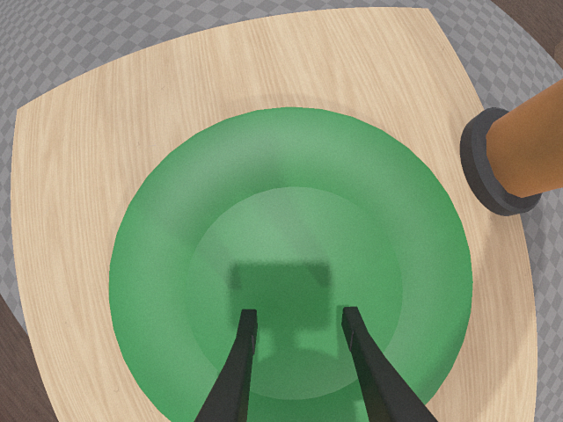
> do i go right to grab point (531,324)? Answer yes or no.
Yes.
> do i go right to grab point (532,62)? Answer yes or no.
Yes.
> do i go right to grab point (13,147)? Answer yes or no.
No.
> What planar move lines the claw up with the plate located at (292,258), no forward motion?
3 millimeters to the left and 23 millimeters up.
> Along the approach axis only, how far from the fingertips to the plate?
31 millimeters.
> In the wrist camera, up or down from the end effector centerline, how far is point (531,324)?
Just 45 millimeters down.
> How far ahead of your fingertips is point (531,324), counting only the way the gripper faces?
10 millimeters.
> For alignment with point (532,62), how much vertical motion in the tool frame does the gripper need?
Jog 213 millimeters up.
